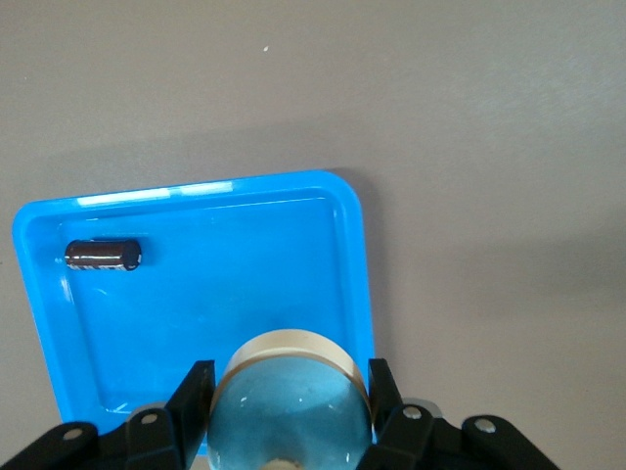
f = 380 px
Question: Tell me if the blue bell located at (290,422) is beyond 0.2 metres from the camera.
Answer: no

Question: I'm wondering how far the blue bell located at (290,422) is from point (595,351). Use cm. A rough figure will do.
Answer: Roughly 31 centimetres in a straight line.

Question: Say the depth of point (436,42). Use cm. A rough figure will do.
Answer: Maybe 29 centimetres.

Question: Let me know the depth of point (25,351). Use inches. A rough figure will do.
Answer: 17 inches or so.

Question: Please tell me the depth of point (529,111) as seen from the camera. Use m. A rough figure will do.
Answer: The camera is 0.28 metres from point (529,111).

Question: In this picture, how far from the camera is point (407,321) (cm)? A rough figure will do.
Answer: The depth is 34 centimetres.

